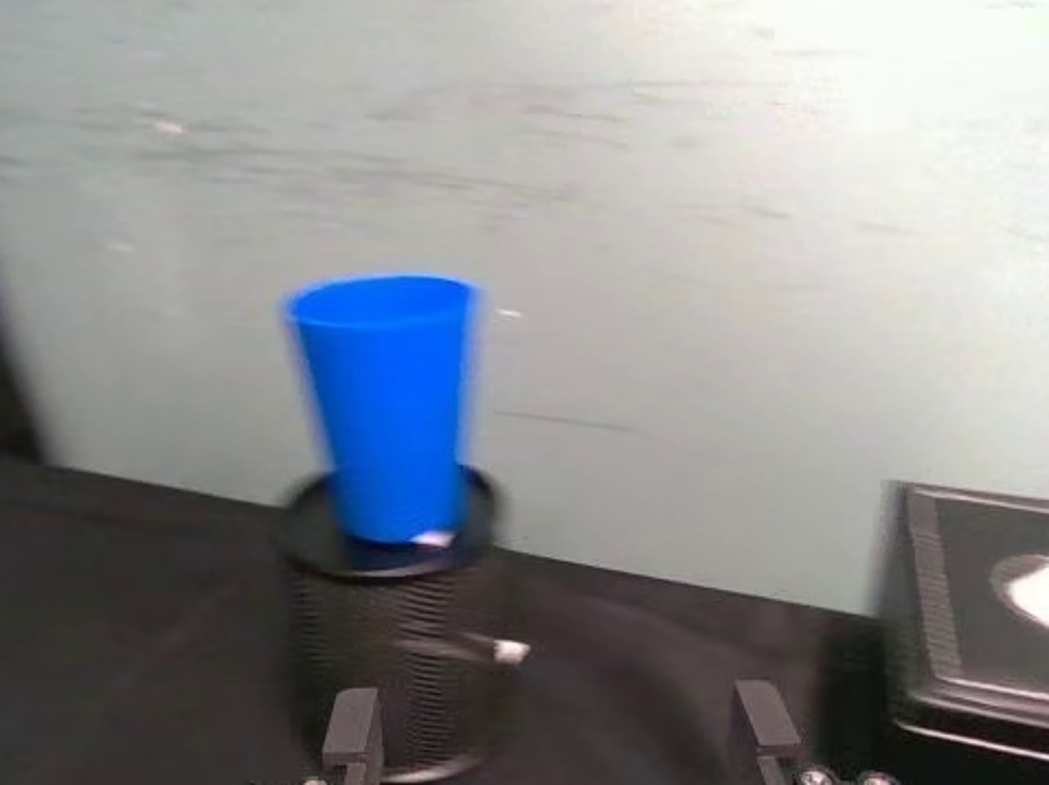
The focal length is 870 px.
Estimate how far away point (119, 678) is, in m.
0.383
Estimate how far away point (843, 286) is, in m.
0.598
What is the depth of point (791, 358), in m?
0.634
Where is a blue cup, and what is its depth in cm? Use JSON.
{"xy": [385, 343], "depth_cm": 26.2}
